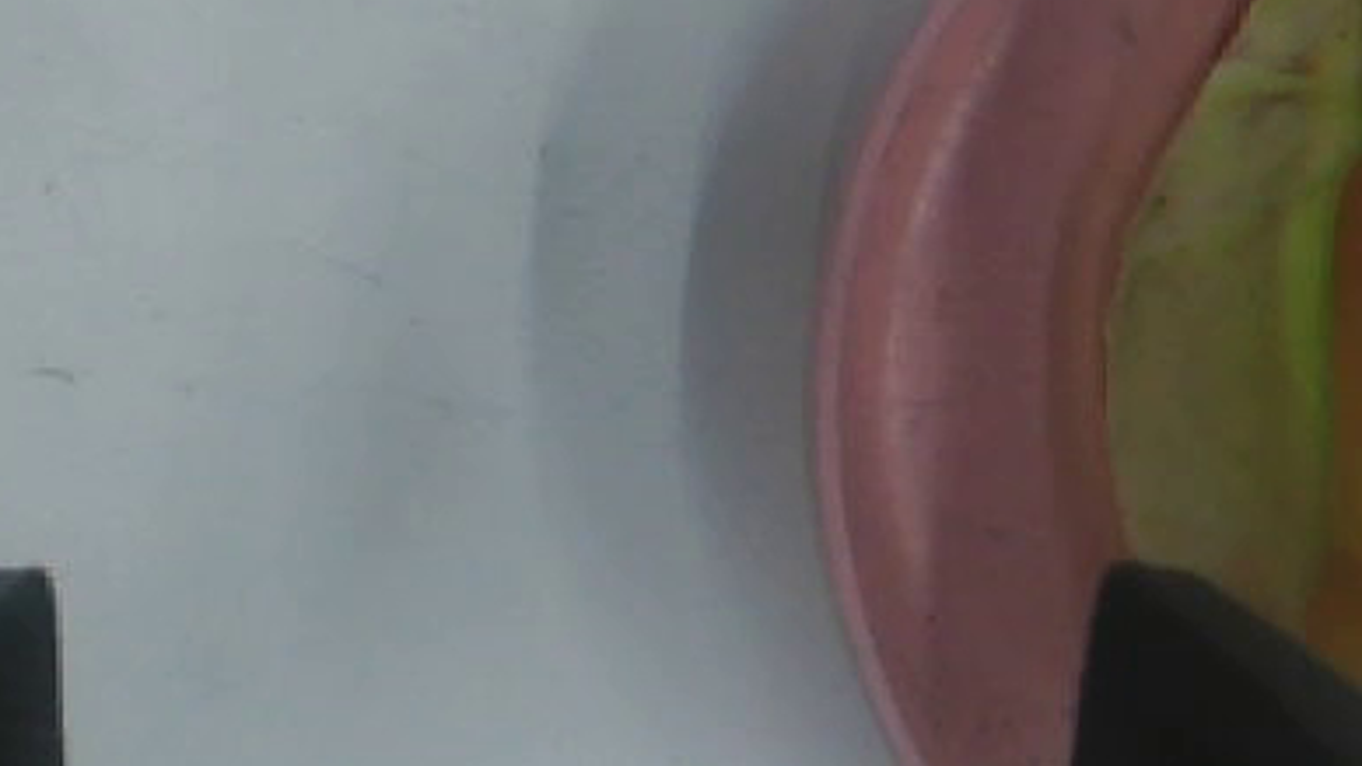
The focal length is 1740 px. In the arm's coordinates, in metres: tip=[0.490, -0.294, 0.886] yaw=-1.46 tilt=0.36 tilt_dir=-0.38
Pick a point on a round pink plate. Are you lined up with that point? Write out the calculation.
Round pink plate: at (1041, 89)
Spot straight below the gripper: (389, 410)
Error right in the picture ≈ 0.098 m
Error up in the picture ≈ 0.048 m
Picture right, in the arm's axes = (cos(yaw), sin(yaw)) = (cos(-1.46), sin(-1.46)) = (0.111, -0.994)
Picture up, in the arm's axes = (-sin(yaw), cos(yaw)) = (0.994, 0.111)
Move = error right × picture right + error up × picture up = 0.098 × (0.111, -0.994) + 0.048 × (0.994, 0.111) = (0.059, -0.092) m
Target = tip + move = (0.490, -0.294) + (0.059, -0.092) = (0.549, -0.386) m
Length of the move = √(0.059² + (-0.092)²) = 0.109 m
Lined up (within 0.02 m)? 0.109 ≥ 0.02, so no
